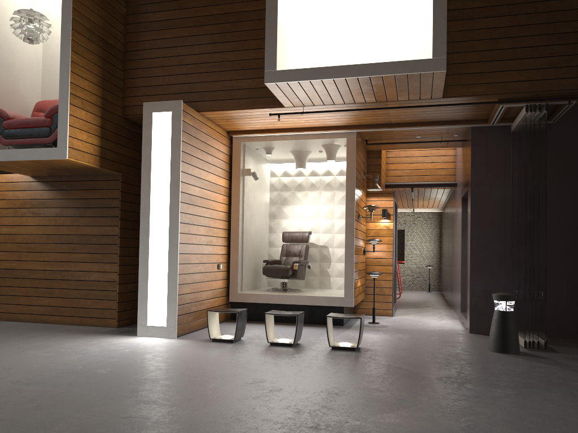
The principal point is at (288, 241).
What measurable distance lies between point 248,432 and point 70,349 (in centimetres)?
331

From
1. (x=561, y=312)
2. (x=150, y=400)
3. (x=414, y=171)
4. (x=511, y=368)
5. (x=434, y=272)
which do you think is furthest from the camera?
(x=434, y=272)

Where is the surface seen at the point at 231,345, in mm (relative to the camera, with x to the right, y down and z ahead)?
(-687, 1247, 5997)

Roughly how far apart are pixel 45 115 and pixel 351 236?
4.52 m

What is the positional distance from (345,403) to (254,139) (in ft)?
17.4

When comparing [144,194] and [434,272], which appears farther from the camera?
[434,272]

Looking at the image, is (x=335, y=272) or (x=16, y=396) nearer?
(x=16, y=396)

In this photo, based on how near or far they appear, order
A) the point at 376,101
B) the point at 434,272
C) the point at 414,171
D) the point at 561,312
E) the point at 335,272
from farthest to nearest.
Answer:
the point at 434,272 → the point at 414,171 → the point at 335,272 → the point at 561,312 → the point at 376,101

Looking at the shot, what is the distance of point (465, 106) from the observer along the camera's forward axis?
254 inches

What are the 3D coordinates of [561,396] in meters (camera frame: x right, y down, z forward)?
(2.19, 1.25, 4.02)

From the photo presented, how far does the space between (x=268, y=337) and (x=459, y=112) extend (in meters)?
3.93

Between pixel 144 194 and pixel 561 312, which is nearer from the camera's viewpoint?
pixel 144 194

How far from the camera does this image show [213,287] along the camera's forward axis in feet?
24.8

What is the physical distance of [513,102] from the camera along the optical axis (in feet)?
19.8

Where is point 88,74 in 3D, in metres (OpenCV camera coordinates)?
(-2.60, -2.17, 6.49)

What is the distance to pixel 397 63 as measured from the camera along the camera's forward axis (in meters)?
5.38

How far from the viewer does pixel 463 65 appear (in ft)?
20.0

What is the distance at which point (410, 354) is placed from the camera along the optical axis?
5643 mm

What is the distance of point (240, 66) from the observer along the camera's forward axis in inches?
269

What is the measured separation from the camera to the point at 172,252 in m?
6.45

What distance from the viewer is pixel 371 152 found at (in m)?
9.32

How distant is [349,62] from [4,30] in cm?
486

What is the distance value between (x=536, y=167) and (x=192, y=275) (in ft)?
15.2
